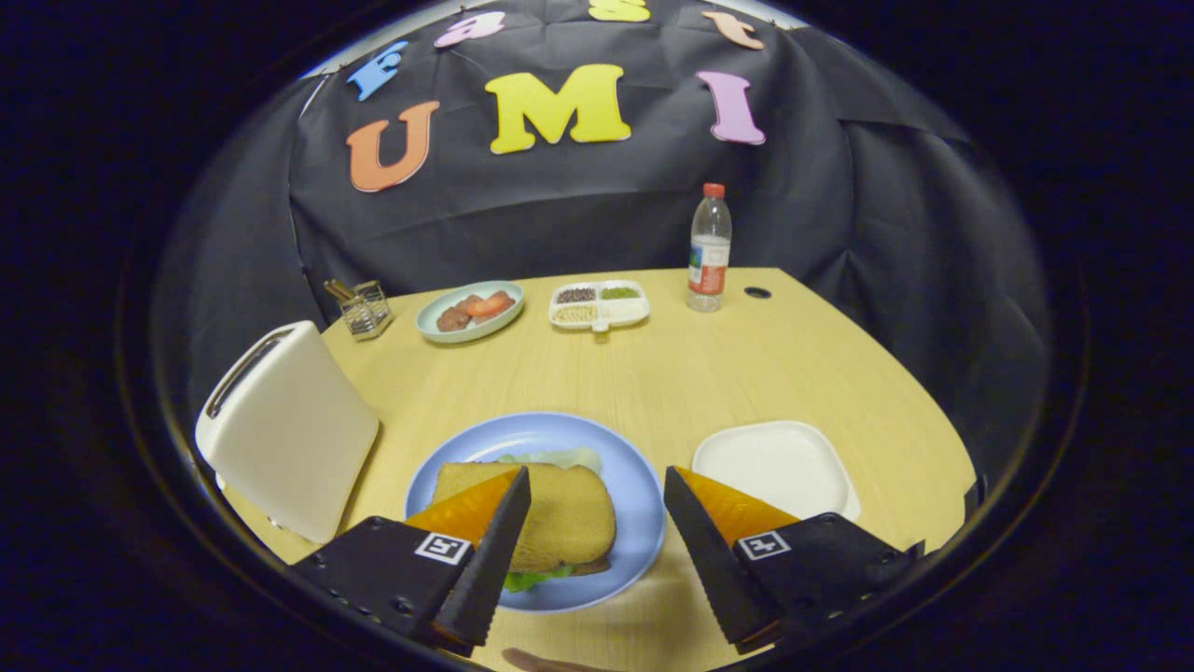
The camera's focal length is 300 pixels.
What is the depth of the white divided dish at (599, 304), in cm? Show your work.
True size ≈ 16.3 cm
Edges: (549, 310), (648, 303)
Size in pixels = √((648 − 549)² + (310 − 303)²) = 99 px
Depth = focal length × true size ÷ size in pixels = 300 × 16.3 ÷ 99 = 49.4 cm
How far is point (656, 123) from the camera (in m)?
0.556
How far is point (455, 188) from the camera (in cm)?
60.6
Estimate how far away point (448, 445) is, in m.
0.225
